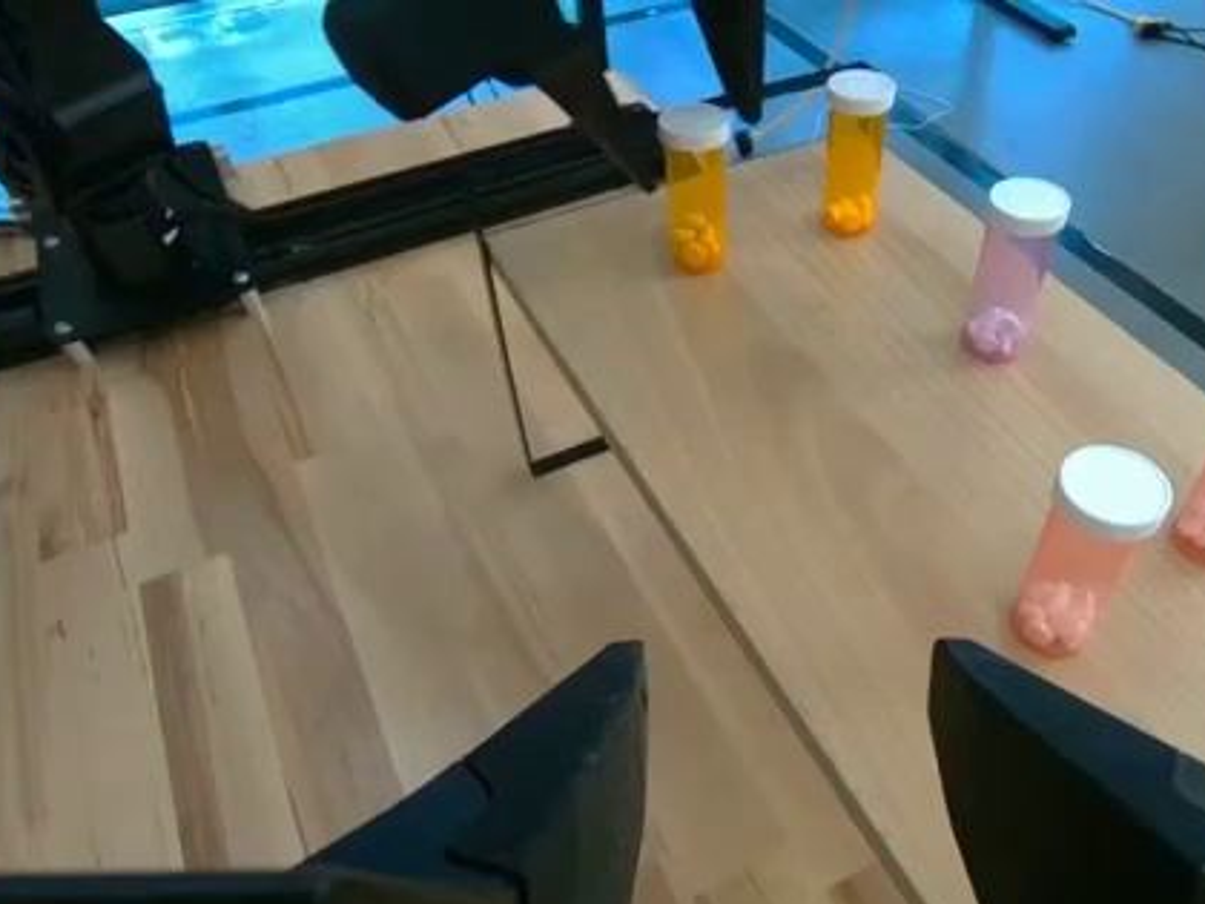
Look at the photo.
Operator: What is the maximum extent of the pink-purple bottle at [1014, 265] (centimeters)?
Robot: ~6.5 centimeters
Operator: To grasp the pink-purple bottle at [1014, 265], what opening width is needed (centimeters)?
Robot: ~2.4 centimeters
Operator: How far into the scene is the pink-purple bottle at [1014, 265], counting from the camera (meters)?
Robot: ~0.319 meters
